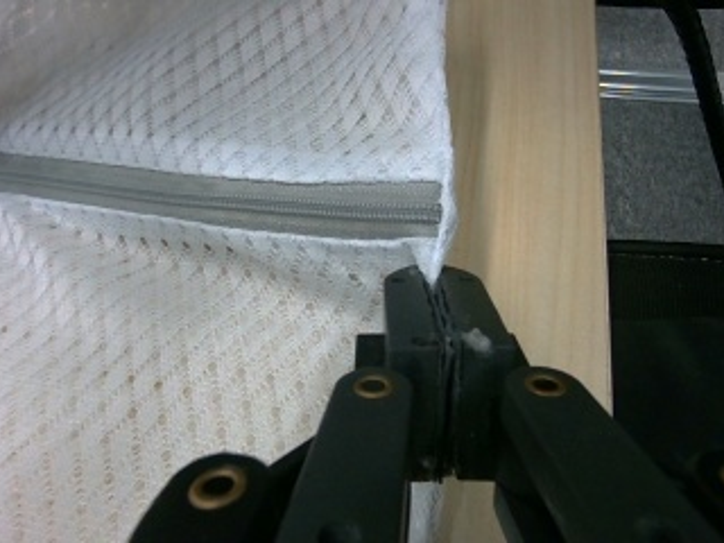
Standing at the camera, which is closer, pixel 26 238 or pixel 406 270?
pixel 406 270

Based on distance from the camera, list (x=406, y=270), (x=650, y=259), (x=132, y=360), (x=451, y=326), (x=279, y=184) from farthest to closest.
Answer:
(x=650, y=259), (x=279, y=184), (x=132, y=360), (x=406, y=270), (x=451, y=326)

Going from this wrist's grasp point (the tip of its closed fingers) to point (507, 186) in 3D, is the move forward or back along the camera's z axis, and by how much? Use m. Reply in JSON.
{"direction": "forward", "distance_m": 0.032}

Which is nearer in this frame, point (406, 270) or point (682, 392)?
point (406, 270)

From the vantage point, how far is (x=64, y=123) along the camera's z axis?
173 millimetres

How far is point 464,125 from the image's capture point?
159 millimetres

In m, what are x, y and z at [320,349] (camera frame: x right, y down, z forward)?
(-0.010, 0.019, 0.119)

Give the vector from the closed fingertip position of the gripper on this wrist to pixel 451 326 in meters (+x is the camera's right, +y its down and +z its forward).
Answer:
(-0.001, 0.001, -0.034)

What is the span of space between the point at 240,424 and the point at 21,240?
10.3 centimetres

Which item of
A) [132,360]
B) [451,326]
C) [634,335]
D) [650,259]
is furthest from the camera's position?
[650,259]

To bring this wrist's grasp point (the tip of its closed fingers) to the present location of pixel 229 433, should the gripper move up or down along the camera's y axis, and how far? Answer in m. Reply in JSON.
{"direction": "down", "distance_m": 0.026}

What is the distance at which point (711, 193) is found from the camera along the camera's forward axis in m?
0.906

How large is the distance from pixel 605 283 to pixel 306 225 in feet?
0.270

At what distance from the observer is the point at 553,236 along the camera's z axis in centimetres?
13.5

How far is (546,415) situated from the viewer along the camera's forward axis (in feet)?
0.202

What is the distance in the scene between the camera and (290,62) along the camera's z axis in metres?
0.171

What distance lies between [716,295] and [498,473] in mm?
238

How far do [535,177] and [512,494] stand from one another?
10.2 cm

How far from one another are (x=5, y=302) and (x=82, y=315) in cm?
2.6

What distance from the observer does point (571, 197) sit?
14.1cm

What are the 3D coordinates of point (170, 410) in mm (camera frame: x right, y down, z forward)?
(-42, 31, 110)

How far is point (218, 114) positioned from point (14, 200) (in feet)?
0.231

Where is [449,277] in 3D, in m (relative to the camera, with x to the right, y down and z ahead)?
(0.017, 0.001, 0.095)

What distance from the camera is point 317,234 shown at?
0.134 m

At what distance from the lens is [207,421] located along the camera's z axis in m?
0.107

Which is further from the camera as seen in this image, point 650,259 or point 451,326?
point 650,259

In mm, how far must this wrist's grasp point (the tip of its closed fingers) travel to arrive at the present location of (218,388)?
52
